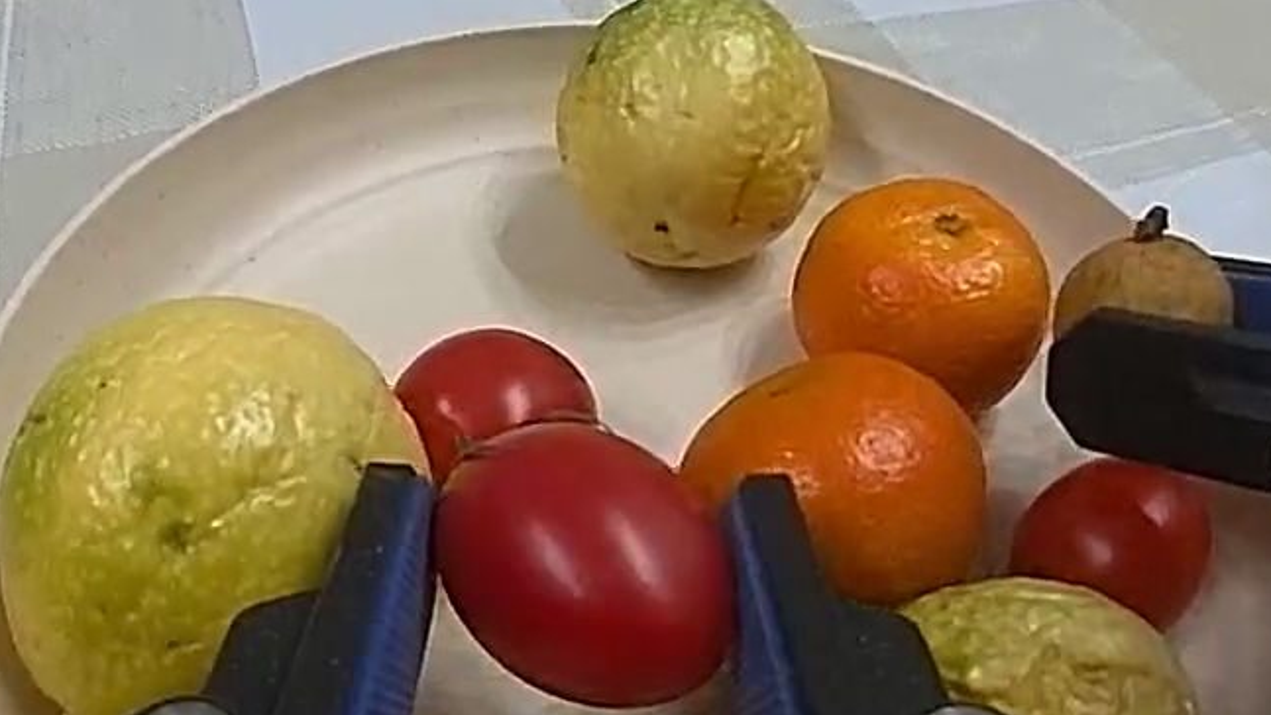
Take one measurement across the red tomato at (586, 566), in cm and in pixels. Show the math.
Physical size ≈ 2.6 cm
Endpoints: (529, 682), (645, 450)
Size in the image = sqrt((645 - 529)^2 + (682 - 450)^2) = 259 px
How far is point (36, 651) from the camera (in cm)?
13.2
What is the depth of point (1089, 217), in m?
0.24
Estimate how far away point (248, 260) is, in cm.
23.9
